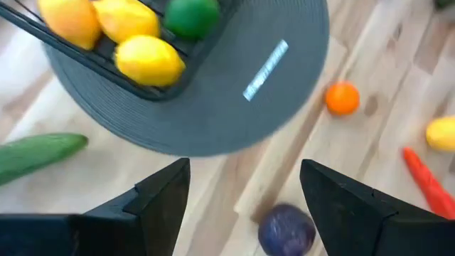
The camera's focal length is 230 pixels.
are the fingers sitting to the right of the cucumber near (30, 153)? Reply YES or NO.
YES
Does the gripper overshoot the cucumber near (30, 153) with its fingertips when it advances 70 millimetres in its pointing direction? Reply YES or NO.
NO
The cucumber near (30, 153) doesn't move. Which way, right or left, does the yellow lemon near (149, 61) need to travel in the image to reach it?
left
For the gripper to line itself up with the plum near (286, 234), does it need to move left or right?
right
